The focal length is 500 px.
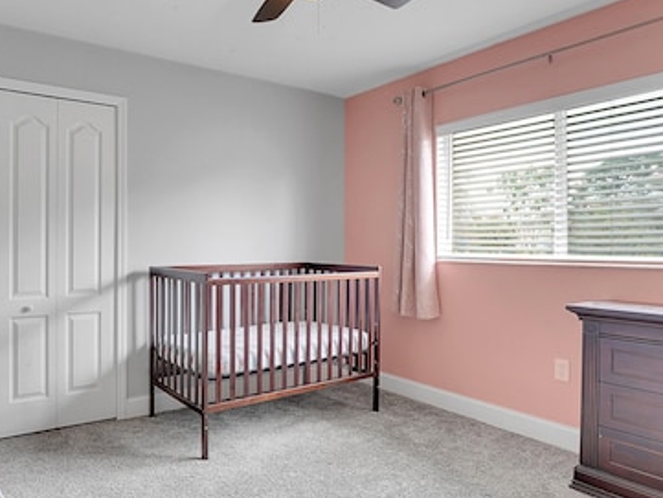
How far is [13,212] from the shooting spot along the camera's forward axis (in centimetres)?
260

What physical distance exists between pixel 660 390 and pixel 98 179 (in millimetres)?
3015

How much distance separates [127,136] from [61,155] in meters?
0.44

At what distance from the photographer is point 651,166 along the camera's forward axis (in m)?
2.82

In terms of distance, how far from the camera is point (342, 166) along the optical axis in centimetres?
436

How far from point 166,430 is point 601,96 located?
302 centimetres

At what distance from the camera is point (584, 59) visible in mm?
2981

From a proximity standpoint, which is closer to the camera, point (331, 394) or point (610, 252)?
point (610, 252)

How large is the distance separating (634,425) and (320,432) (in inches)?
59.4

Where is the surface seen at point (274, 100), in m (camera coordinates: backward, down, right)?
(-3.87, -1.16, -0.47)

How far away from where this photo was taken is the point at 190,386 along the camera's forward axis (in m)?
2.80

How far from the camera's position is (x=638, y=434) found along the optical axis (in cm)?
246

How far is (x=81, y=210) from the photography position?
286cm

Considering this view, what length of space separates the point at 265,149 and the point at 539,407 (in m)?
2.44

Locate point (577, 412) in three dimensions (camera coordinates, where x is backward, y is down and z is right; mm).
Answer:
(-3017, 872, 1269)

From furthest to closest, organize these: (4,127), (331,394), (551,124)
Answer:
(331,394) → (551,124) → (4,127)

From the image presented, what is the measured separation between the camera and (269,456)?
2668mm

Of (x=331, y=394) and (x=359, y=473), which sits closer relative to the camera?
(x=359, y=473)

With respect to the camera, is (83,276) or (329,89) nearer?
(83,276)

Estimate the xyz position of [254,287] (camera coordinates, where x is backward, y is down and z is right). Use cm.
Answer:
(-300, 23, -48)

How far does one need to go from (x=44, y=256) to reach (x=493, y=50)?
3016 millimetres

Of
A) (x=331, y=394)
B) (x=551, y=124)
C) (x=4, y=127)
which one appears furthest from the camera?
(x=331, y=394)

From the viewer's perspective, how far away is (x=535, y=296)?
10.5 feet
